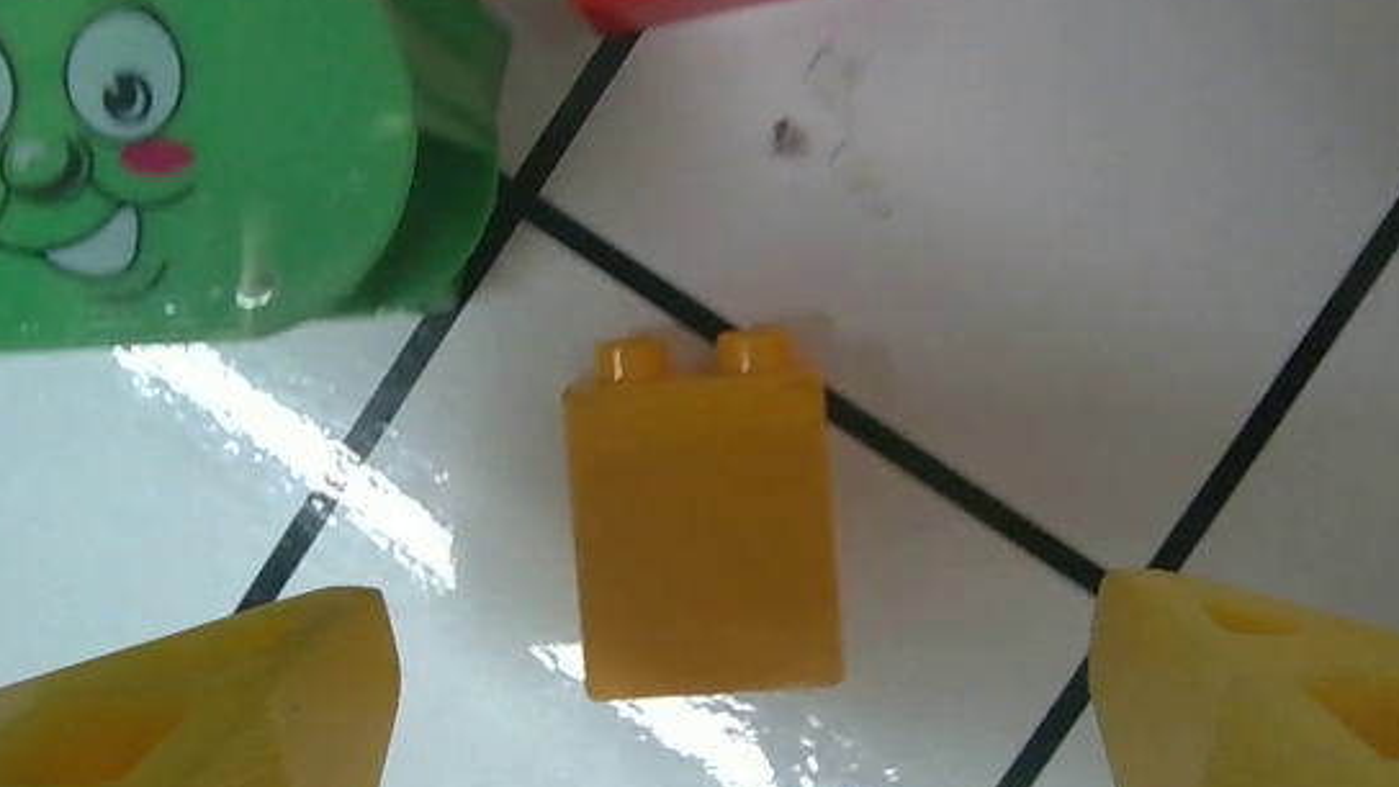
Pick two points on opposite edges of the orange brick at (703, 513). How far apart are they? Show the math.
Actual size ≈ 3.1 cm
Edge pixels: (572, 522), (834, 505)
Size in the image = √((834 − 572)² + (522 − 505)²) = 263 px
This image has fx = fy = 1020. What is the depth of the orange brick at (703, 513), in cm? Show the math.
Depth = focal length × actual size ÷ size in the image = 1020 × 3.1 ÷ 263 = 12.0 cm
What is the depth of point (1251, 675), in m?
0.07
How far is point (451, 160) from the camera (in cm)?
11.2
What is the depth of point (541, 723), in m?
0.14
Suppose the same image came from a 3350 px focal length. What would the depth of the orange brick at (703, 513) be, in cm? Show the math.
Depth = focal length × actual size ÷ size in the image = 3350 × 3.1 ÷ 263 = 39.5 cm
